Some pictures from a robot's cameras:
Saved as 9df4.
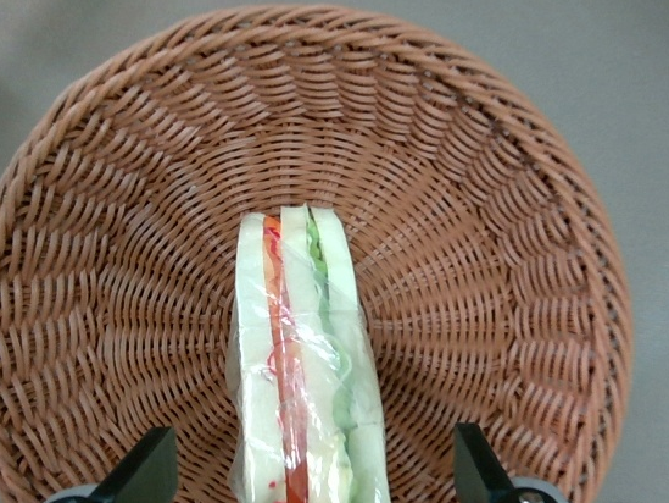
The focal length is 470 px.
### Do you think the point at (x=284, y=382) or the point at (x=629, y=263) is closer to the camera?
The point at (x=284, y=382), it seems.

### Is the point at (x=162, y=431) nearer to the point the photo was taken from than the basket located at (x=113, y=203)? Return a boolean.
True

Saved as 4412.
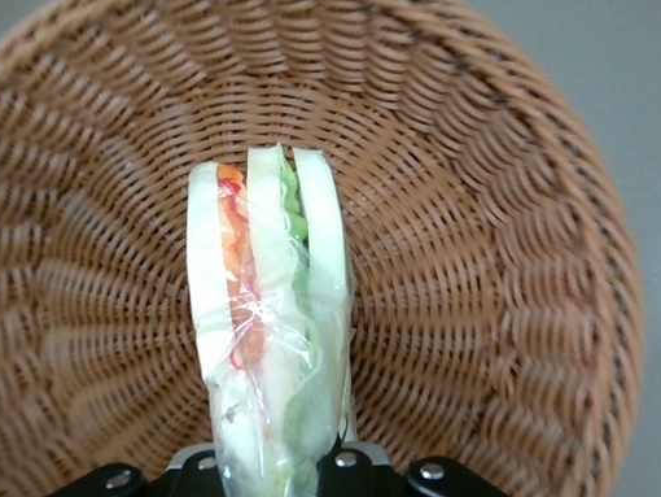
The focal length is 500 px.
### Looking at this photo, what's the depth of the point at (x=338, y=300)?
The depth is 14 centimeters.

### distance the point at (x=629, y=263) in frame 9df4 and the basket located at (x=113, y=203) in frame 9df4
Around 28 centimeters.

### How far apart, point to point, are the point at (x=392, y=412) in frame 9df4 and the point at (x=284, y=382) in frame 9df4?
Around 10 centimeters, point to point.

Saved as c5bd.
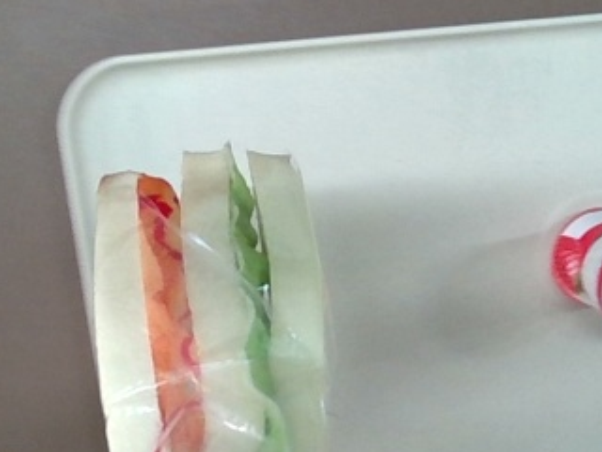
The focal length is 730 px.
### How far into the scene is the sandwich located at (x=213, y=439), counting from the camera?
Looks like 13 centimeters.

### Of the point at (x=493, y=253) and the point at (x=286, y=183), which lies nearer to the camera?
Looks like the point at (x=286, y=183).

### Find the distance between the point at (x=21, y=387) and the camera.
Close to 36 centimeters.

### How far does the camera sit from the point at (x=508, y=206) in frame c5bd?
The camera is 37 centimeters from the point at (x=508, y=206) in frame c5bd.

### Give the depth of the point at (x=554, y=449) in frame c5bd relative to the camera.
It's roughly 39 centimeters from the lens.

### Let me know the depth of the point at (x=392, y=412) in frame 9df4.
That's 25 centimeters.

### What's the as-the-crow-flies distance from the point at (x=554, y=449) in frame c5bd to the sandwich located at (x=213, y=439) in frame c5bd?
Somewhere around 32 centimeters.

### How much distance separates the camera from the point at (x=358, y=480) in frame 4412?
Its depth is about 11 centimeters.

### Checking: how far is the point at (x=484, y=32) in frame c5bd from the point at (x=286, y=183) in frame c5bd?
About 22 centimeters apart.

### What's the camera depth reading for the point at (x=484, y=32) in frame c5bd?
Roughly 35 centimeters from the viewpoint.

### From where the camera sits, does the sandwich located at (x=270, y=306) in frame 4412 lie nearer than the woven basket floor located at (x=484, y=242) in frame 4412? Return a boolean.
True

